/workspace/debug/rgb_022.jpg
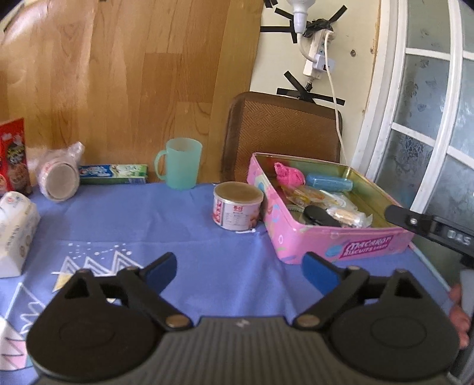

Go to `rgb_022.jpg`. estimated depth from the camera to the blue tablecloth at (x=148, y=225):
33.4cm
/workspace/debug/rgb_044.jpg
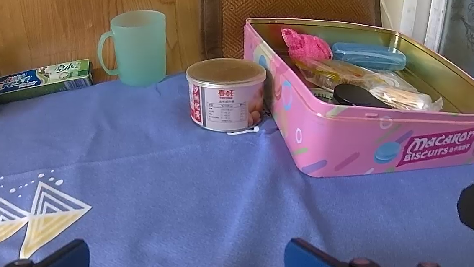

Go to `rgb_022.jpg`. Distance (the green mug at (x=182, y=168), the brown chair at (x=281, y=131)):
26.8cm
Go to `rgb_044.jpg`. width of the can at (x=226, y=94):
7.4cm
